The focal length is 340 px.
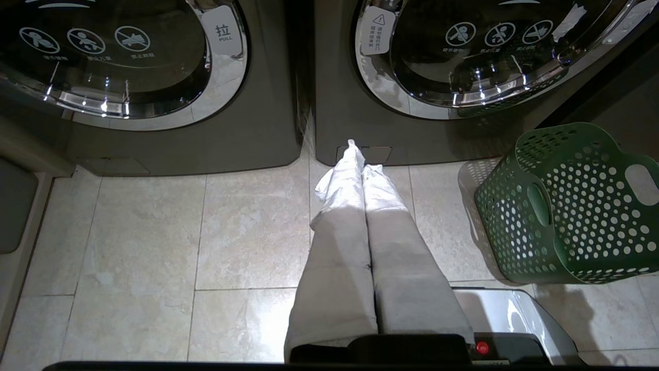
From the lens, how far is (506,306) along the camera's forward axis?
0.75m

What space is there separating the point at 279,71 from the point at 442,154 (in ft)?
2.00

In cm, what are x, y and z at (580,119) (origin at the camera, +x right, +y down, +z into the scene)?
(71.5, -19.6, 94.6)

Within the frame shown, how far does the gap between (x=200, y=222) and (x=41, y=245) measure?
478mm

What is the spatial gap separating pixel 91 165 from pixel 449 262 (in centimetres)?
112.2

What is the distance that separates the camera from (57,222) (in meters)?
1.05

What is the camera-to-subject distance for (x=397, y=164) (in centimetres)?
112.7

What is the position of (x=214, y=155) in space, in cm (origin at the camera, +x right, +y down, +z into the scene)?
(-33.6, -9.8, 99.8)

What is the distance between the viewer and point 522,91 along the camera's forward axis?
77.7 cm

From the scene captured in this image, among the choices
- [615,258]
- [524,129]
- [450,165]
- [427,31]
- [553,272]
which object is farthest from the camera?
[450,165]

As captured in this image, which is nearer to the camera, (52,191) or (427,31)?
(427,31)

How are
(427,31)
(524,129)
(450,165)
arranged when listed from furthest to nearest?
(450,165), (524,129), (427,31)

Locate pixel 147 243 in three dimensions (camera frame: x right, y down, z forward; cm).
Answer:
(-55.9, 17.1, 103.6)

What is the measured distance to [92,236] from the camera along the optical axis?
104.0 centimetres

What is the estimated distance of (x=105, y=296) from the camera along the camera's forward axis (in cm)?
98.0

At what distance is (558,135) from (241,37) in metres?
0.84

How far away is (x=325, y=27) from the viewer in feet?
1.99

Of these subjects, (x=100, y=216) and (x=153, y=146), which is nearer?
(x=153, y=146)

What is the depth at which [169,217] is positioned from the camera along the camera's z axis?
1.07 metres

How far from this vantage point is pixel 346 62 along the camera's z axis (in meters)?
0.68

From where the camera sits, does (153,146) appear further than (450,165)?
No

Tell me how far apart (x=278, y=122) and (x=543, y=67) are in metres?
0.63

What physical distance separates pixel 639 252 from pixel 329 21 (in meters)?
0.90
